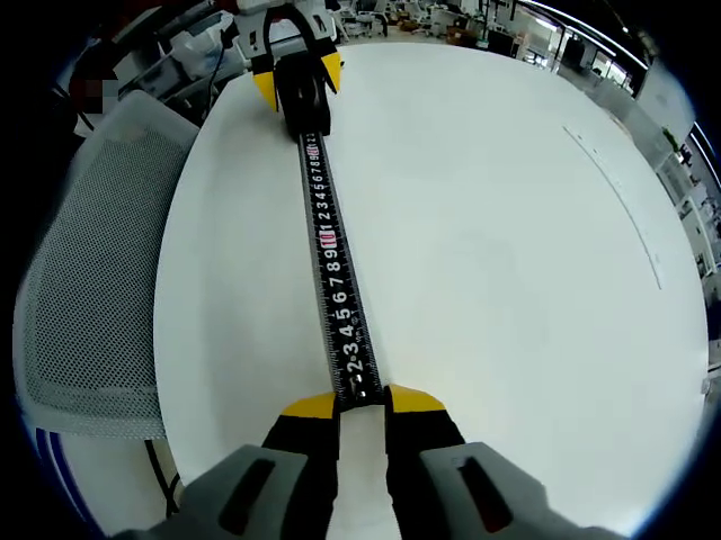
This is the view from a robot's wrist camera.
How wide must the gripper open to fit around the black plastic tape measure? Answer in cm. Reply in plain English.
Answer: Something like 2.3 centimeters.
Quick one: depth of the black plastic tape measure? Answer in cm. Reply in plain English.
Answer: Looks like 11.8 centimeters.
